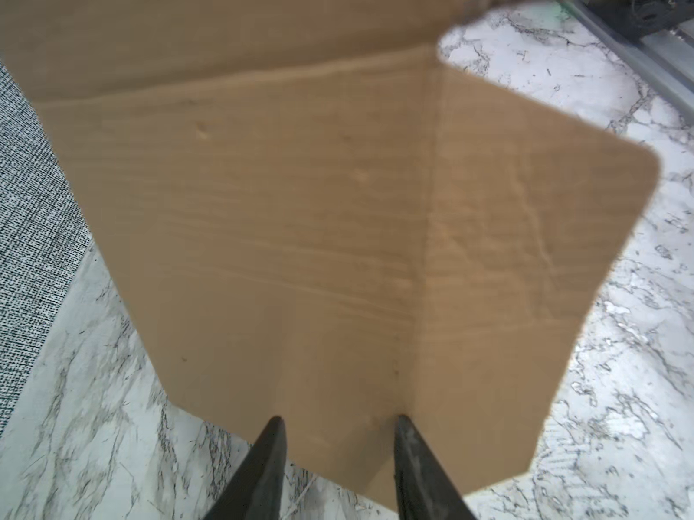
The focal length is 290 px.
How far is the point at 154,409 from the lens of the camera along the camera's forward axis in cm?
24.8

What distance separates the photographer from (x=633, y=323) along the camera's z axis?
0.625 ft

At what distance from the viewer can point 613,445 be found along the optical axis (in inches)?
6.51

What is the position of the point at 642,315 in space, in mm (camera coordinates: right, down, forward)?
(185, 33, 192)

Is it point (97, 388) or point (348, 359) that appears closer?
point (348, 359)

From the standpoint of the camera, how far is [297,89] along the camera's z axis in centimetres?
6.0

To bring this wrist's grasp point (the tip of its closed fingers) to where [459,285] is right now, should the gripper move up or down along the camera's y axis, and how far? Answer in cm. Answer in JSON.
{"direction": "up", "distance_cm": 4.6}

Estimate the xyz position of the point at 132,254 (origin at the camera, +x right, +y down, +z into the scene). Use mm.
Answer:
(-87, -2, 113)

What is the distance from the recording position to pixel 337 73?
5.7 cm

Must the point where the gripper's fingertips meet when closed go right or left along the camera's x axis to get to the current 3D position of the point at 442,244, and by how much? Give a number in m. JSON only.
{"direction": "right", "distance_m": 0.026}

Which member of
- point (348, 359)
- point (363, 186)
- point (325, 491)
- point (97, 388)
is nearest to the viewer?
point (363, 186)

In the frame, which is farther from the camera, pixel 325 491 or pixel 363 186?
pixel 325 491

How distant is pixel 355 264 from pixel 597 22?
1.431ft

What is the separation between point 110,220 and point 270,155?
8.1cm

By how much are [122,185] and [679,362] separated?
289mm

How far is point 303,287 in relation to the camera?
0.292ft

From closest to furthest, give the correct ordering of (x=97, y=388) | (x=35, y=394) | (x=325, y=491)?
(x=325, y=491)
(x=97, y=388)
(x=35, y=394)

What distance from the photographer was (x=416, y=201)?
2.52 inches

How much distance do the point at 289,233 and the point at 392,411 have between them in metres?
0.07

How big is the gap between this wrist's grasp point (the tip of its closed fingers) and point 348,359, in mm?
21

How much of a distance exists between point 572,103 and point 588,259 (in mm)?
294

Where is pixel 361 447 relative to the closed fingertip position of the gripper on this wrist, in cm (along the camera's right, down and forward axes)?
(1.0, 1.7, 2.0)

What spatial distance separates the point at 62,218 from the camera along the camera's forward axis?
1.404ft

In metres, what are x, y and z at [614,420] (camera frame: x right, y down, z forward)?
(0.151, 0.085, 0.170)

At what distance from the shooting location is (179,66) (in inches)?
2.61
